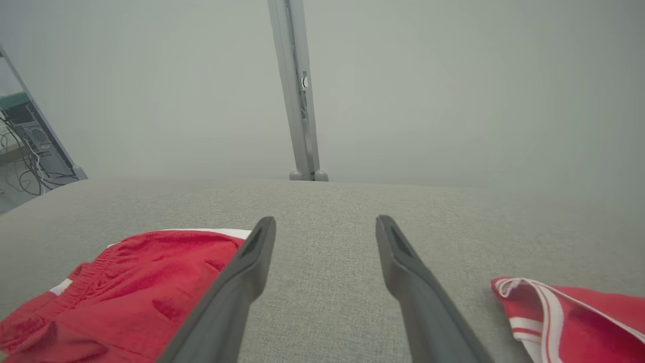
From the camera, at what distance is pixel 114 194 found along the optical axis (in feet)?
1.485

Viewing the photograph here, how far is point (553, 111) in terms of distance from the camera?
50.0 centimetres

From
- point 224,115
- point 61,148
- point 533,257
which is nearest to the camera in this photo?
point 533,257

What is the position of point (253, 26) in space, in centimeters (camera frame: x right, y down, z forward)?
(-15.9, -39.9, 56.2)

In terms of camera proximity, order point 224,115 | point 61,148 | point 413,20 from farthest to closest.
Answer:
point 61,148 → point 224,115 → point 413,20

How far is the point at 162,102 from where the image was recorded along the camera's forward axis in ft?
2.392

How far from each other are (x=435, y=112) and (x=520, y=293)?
1.590ft

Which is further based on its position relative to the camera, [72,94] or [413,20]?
[72,94]

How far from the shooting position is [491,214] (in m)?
0.320

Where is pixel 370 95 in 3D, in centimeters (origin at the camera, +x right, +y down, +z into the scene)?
(11.3, -24.9, 58.8)

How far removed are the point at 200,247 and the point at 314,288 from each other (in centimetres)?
11.8

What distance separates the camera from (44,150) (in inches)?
48.42

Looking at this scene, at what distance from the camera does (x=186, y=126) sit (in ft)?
2.475

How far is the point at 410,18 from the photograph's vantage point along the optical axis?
48.8cm

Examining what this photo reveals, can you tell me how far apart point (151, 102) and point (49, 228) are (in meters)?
0.510

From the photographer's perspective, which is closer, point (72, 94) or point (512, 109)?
point (512, 109)

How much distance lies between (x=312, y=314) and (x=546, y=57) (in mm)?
626

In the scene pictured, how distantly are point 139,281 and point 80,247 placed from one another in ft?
0.677

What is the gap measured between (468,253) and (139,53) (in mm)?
895

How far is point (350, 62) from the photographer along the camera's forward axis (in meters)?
0.562

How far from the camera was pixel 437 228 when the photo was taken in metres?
0.299

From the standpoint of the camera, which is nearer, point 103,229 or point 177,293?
point 177,293

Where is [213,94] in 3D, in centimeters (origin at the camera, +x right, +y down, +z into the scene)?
(-30.0, -29.1, 67.7)
